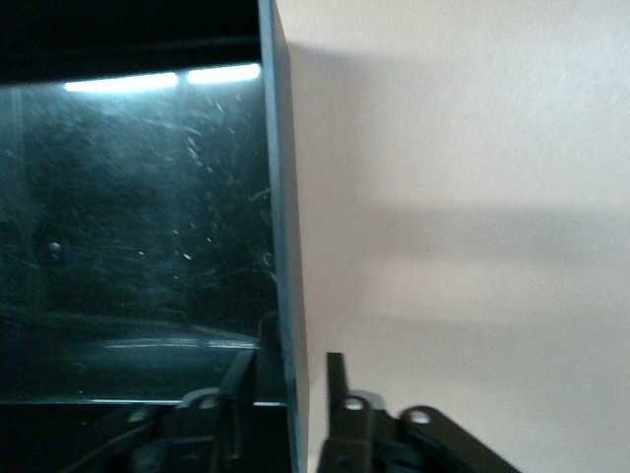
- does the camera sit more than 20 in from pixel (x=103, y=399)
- No.
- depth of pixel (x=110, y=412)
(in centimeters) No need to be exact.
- 22 cm.
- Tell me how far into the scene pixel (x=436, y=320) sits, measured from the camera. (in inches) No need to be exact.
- 8 in.
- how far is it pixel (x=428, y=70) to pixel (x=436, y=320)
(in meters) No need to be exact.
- 0.13 m.
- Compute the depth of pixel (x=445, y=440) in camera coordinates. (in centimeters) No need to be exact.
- 10 cm.
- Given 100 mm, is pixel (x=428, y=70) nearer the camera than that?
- No.
